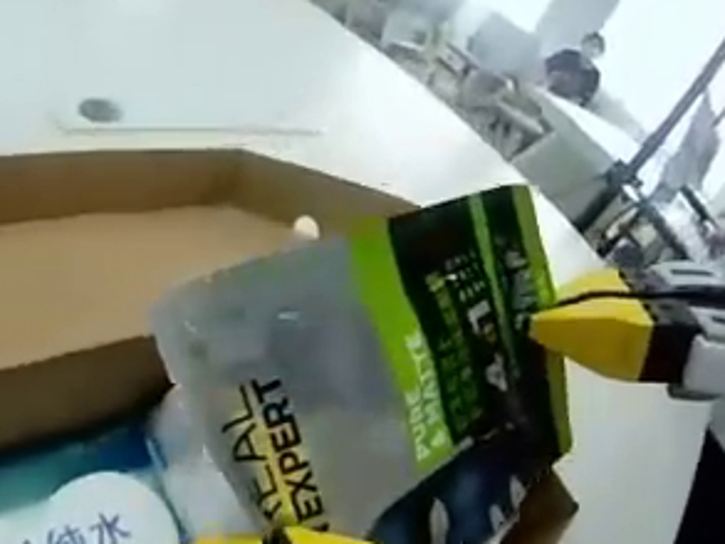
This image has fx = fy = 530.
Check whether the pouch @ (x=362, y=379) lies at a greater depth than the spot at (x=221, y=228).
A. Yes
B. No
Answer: B. No
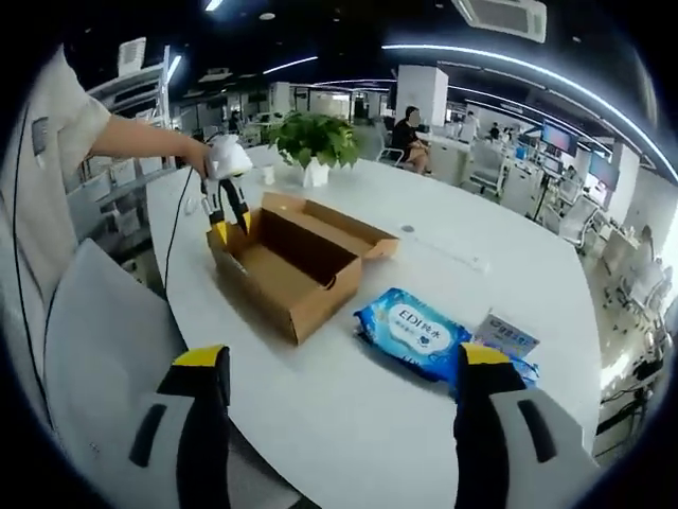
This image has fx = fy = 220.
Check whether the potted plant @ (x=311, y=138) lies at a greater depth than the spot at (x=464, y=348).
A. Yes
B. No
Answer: A. Yes
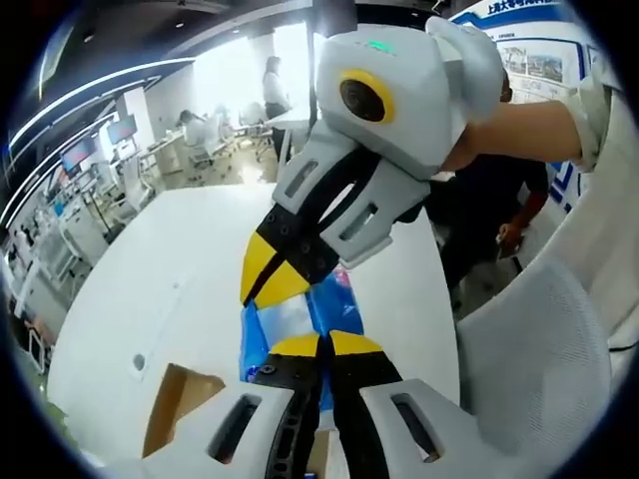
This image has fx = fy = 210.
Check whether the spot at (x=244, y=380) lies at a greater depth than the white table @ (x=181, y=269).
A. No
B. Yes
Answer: A. No
